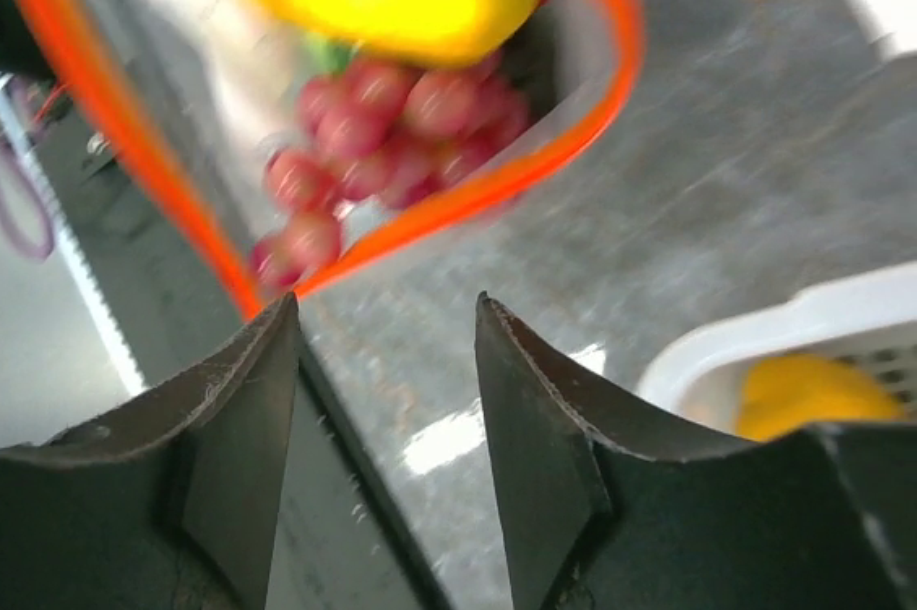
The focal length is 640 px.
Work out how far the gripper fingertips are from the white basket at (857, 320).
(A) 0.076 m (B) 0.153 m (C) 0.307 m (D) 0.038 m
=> (B) 0.153 m
